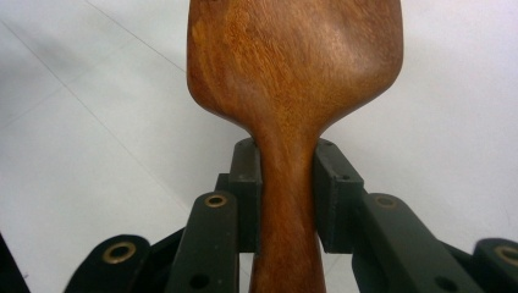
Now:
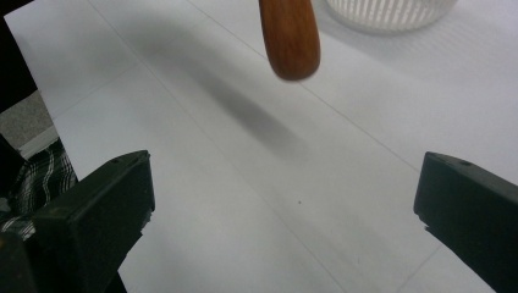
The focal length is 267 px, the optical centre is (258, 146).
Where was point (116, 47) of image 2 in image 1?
[36, 71]
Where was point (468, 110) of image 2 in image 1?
[372, 115]
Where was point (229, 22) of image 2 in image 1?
[156, 41]
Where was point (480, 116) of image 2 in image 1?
[382, 120]
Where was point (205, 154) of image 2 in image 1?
[134, 178]
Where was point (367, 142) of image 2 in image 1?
hidden
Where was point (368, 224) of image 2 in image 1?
hidden
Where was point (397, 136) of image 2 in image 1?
hidden
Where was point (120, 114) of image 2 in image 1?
[42, 143]
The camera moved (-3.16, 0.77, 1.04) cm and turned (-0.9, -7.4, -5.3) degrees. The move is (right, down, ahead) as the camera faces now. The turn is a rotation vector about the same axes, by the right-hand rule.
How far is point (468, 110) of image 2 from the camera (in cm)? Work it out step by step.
Match in image 1: (372, 115)
Lens distortion: small
Corrected for the turn = (372, 115) rotated by (0.9, 7.4, 5.3) degrees = (418, 122)
Parallax in x = 418 - 468 = -50 px
Pixels from centre = 418 - 258 = 160 px
Depth = (focal length * move right - pixels from centre * move ahead) / parallax = (267 * (-3.16) - 160 * 1.04) / (-50) = (-843.72 - 166.4) / (-50) = -1010.12 / (-50) = 20.2 cm
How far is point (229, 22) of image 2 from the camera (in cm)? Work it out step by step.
Match in image 1: (156, 41)
Lens distortion: small
Corrected for the turn = (156, 41) rotated by (0.9, 7.4, 5.3) degrees = (203, 33)
Parallax in x = 203 - 229 = -26 px
Pixels from centre = 203 - 258 = -55 px
Depth = (focal length * move right - pixels from centre * move ahead) / parallax = (267 * (-3.16) - (-55) * 1.04) / (-26) = (-843.72 - (-57.2)) / (-26) = -786.52 / (-26) = 30.3 cm
